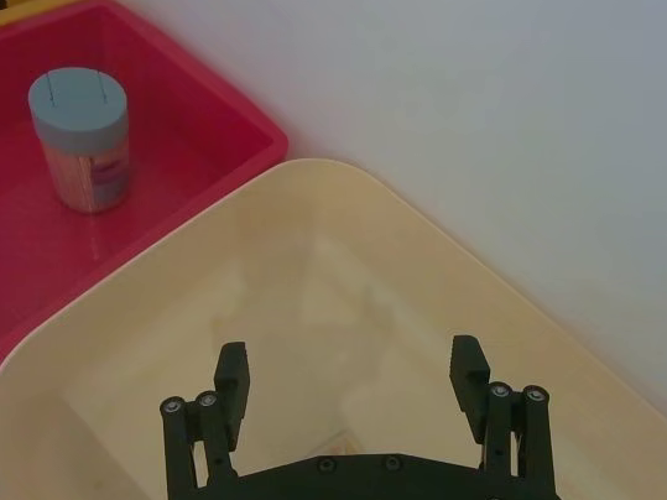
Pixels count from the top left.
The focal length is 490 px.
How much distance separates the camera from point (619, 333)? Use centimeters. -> 27.5 centimeters
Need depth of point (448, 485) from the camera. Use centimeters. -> 10.4 centimeters
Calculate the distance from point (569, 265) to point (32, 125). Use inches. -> 14.2 inches
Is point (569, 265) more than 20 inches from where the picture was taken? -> no
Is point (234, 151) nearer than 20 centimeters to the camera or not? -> no
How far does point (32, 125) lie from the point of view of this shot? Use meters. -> 0.332 meters
